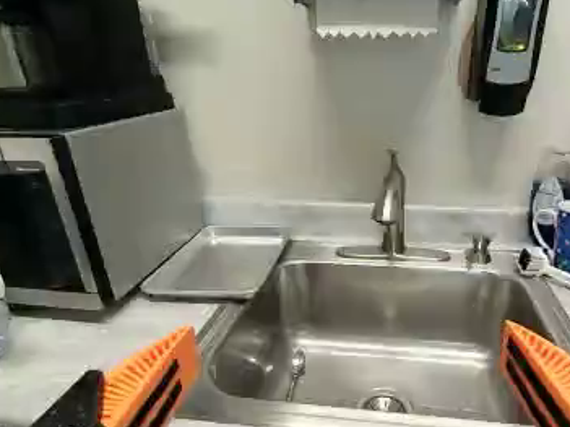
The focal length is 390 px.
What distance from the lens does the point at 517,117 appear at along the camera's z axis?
2.577ft

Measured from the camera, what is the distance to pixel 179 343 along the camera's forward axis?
0.171 metres

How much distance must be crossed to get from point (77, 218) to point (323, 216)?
51.8cm

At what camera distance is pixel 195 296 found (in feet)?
2.445

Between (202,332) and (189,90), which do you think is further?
(189,90)

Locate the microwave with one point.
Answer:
(138, 198)

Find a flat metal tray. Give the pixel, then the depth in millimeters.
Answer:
(215, 265), 881 millimeters

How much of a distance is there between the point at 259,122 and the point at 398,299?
0.524 metres

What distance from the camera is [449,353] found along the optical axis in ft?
2.614

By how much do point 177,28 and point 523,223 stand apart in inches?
35.12

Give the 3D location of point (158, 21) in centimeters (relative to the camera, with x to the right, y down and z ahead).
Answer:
(-26.7, -41.2, 92.5)

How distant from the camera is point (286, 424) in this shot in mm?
468

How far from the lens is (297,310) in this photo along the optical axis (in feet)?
2.914

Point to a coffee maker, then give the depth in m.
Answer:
[57, 2], 0.693 m

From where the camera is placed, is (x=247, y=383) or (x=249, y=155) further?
(x=249, y=155)

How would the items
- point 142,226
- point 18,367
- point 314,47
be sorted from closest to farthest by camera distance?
point 18,367 < point 142,226 < point 314,47

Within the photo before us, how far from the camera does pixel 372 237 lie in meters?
0.941

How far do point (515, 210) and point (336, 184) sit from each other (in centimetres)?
42.8

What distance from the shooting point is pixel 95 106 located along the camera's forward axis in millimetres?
708

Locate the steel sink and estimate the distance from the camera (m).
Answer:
[380,328], 0.857 m

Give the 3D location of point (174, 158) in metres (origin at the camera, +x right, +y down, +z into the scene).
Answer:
(-0.233, -0.116, 0.901)
